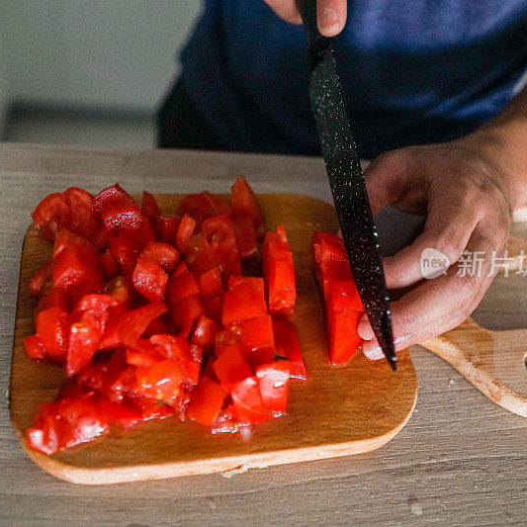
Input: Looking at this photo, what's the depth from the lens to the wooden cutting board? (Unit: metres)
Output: 0.411 m
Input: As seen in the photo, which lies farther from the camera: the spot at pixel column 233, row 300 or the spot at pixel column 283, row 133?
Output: the spot at pixel column 283, row 133
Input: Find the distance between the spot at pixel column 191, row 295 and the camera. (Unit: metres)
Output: 0.439 m
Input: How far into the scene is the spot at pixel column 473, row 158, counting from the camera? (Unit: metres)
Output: 0.493 m
